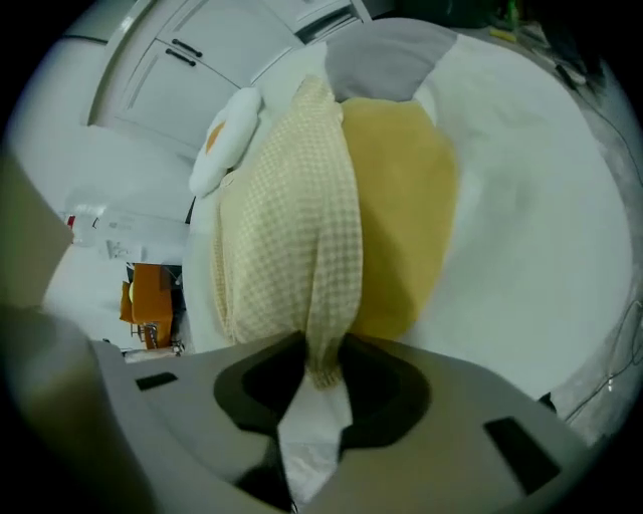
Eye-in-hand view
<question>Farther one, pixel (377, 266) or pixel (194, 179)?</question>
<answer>pixel (194, 179)</answer>
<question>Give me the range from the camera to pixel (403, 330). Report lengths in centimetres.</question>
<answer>9.8 centimeters</answer>
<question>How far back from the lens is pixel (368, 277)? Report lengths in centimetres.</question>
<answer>11.1 centimeters</answer>
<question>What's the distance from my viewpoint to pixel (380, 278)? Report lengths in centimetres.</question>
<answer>10.7 centimeters</answer>
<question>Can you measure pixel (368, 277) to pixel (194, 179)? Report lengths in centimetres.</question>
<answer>50.9 centimeters</answer>
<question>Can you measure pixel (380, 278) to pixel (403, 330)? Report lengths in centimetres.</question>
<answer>4.3 centimeters</answer>
